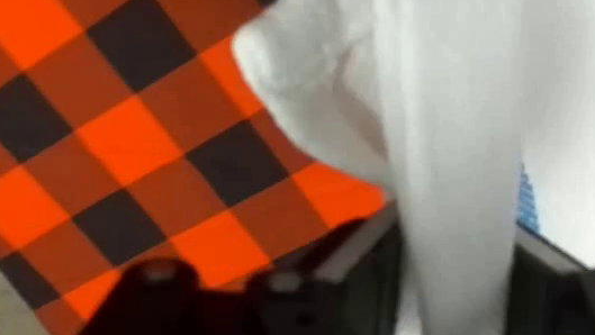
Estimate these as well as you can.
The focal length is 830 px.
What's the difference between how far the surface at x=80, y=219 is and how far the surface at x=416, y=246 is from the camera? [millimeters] 316 mm, approximately.
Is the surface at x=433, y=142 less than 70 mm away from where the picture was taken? No
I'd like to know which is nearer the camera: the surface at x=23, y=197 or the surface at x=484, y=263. Should be the surface at x=484, y=263.
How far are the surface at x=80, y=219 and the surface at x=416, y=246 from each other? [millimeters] That's roughly 348 mm.
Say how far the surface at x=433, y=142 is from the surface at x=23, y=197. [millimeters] Straight line: 366 mm.
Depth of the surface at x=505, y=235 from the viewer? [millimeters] I'd say 151 mm.
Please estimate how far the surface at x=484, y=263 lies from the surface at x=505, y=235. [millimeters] The distance is about 6 mm.
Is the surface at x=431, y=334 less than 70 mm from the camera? No
